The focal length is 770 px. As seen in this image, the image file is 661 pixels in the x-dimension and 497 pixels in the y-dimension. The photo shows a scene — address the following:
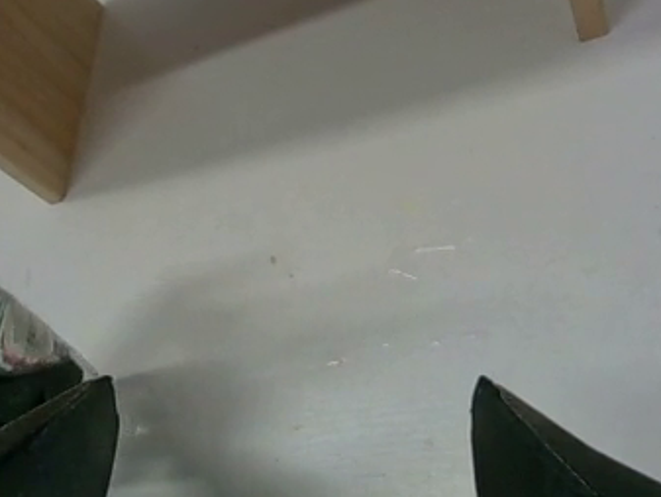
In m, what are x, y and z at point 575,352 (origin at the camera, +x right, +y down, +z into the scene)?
(0.110, 0.047, 0.346)

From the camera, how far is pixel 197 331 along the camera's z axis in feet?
1.479

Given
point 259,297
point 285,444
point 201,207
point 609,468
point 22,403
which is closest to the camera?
point 609,468

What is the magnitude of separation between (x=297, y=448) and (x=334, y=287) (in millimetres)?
90

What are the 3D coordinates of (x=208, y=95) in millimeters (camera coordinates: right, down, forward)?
(-85, -105, 544)

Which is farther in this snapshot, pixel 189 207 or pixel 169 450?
pixel 189 207

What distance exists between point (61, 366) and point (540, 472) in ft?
1.024

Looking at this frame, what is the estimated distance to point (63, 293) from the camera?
0.520 m

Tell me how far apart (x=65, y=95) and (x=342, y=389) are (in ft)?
1.130

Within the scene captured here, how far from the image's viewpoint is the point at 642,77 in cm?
39.7

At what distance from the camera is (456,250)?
39.8cm

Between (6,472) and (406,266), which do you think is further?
(406,266)

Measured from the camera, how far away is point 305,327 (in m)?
0.418

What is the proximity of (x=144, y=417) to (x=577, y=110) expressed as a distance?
29.1 centimetres

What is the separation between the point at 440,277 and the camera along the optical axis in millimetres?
395

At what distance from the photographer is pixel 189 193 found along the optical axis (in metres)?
0.508

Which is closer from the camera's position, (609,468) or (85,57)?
(609,468)

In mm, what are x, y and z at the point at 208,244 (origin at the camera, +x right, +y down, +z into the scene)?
(-76, -2, 479)

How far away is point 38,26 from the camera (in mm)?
577

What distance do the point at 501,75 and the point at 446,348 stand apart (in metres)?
0.162

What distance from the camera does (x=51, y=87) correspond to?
57.9 cm

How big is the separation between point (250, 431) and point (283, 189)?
0.149 m

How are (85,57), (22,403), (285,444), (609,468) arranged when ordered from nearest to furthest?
(609,468) < (22,403) < (285,444) < (85,57)
